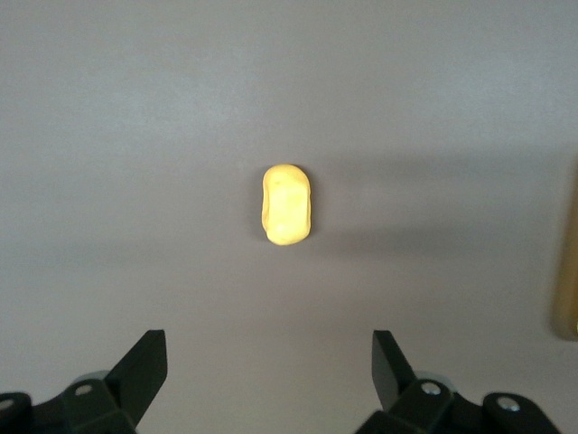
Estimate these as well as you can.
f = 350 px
distance from camera to the potato located at (287, 204) (centimetres) ... 36.6
grip width for the potato located at (287, 204) (centimetres) ... 5.2
the potato located at (287, 204) longest dimension (centimetres) ... 8.7
